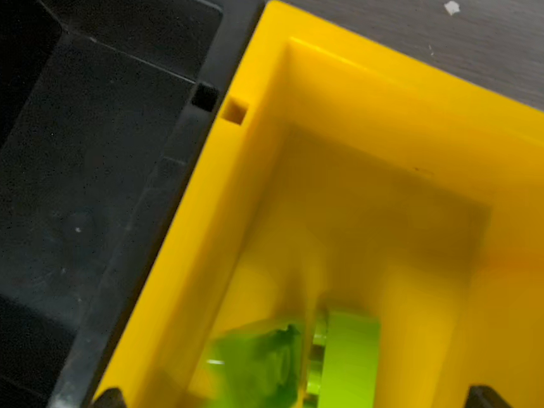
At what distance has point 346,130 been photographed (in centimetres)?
17.6

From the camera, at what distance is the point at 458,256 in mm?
187

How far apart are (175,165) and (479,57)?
16.7cm

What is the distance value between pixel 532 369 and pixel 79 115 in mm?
204

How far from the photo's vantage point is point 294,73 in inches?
5.54

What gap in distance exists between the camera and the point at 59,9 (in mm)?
189

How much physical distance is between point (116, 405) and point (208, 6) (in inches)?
4.00

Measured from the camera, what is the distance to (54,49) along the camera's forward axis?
0.690ft

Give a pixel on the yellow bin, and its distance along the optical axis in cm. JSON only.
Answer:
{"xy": [441, 87], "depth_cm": 11.9}

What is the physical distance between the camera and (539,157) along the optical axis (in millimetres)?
123

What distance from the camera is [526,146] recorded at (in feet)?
0.392

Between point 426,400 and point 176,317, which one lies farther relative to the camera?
point 426,400

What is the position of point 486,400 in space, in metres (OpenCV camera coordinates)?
(0.047, 0.040, 0.094)

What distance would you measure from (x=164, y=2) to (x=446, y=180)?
131 millimetres

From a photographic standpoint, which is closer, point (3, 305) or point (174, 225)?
point (174, 225)

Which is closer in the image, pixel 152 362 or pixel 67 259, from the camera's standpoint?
pixel 152 362

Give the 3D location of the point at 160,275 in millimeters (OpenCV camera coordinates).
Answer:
(-29, 17, 118)

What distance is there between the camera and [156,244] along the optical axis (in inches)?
4.70
